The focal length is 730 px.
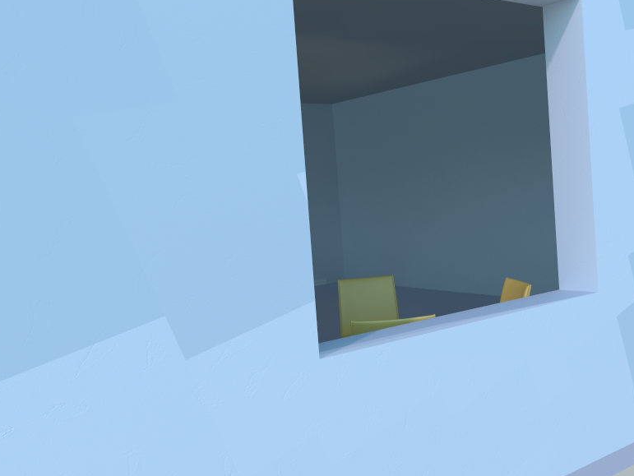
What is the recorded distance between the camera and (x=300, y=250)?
219 centimetres

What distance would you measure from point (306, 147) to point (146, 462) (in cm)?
824

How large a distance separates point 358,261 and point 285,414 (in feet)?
25.9

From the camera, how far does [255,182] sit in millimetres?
2100

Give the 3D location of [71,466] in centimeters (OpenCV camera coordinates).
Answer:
(-59, 55, 181)

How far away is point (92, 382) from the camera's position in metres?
1.83

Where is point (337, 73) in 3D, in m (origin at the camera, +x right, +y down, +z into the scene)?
(0.22, -1.74, 7.70)

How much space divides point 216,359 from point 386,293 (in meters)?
2.49

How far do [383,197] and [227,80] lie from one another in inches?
293

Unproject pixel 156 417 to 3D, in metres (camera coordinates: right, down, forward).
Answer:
(-0.42, 0.47, 1.93)

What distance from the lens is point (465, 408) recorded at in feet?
8.55

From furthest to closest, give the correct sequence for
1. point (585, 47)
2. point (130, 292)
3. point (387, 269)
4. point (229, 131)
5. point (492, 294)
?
point (387, 269) → point (492, 294) → point (585, 47) → point (229, 131) → point (130, 292)

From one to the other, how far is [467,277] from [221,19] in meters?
6.58

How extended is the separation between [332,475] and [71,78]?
1.37 metres

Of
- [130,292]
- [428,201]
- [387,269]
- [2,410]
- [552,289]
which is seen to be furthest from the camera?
[387,269]

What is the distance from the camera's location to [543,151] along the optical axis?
7221 millimetres

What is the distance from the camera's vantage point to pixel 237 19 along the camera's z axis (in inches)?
81.3

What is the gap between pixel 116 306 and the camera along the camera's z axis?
1869 mm

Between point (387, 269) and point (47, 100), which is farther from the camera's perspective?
point (387, 269)

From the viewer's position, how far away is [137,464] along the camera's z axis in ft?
6.24

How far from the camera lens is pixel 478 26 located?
5.86 meters

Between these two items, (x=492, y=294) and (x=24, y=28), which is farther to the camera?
(x=492, y=294)
